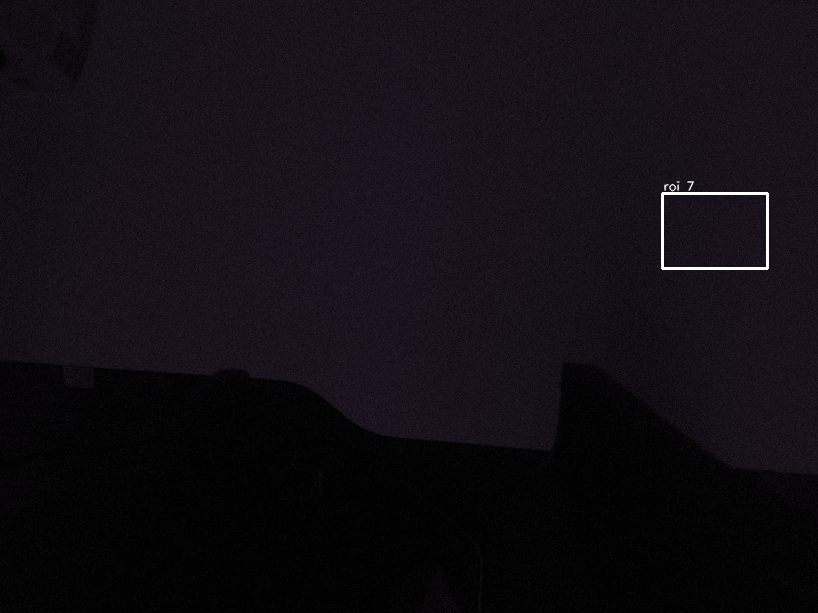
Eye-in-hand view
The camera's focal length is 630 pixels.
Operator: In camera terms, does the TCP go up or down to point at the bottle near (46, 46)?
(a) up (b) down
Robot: (a)
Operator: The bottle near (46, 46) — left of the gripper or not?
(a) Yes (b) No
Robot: (a)
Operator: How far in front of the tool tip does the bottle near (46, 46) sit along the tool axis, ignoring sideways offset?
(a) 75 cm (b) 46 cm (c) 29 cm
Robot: (c)
